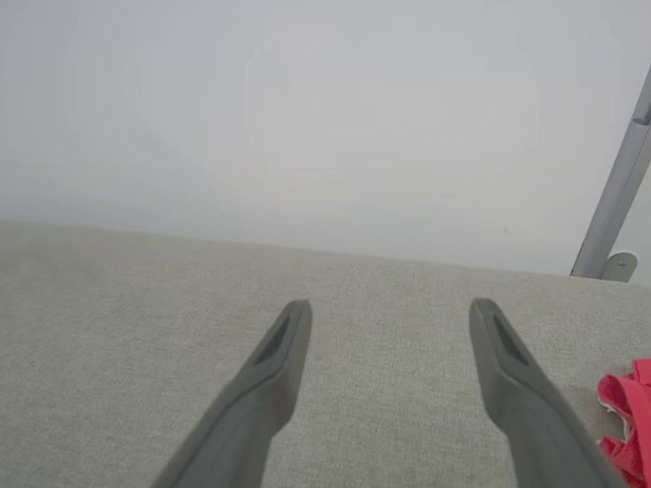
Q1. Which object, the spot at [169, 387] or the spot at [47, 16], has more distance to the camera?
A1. The spot at [47, 16]

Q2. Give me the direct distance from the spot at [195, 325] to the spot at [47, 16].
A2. 17.5 in

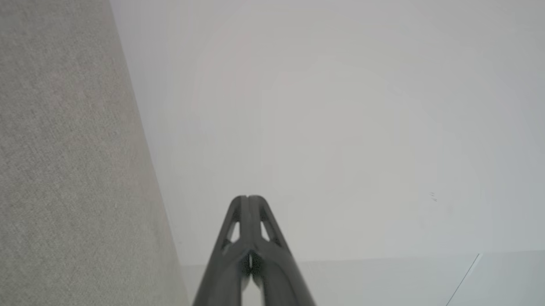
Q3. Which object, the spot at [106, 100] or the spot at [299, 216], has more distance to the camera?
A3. The spot at [299, 216]

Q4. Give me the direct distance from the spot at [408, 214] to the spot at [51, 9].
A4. 29.2 in

